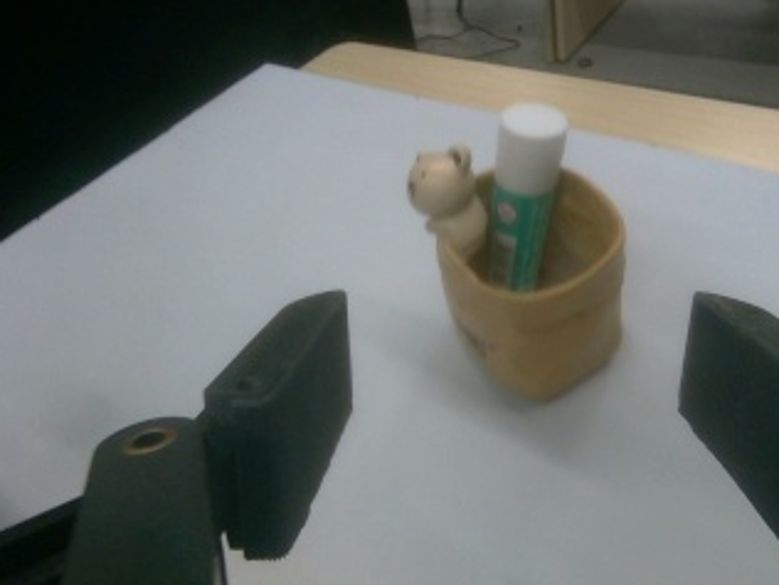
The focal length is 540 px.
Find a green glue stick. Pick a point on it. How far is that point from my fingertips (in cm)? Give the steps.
Where the fingertips would meet: at (509, 330), depth ~ 11.2 cm
Green glue stick: at (531, 136), depth ~ 19.2 cm
Forward = object depth - fingertip depth = 19.2 - 11.2 = 8.0 cm
Right of the fingertips ~ 1.4 cm
Down from the fingertips ~ -6.3 cm
Distance = sqrt(forward**2 + right**2 + down**2) = sqrt(8.0**2 + 1.4**2 + (-6.3)**2) = 10.3 cm
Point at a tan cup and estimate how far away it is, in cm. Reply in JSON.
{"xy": [543, 334], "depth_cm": 20.1}
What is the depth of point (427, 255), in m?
0.317
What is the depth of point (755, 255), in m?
0.277
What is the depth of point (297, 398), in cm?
7.3
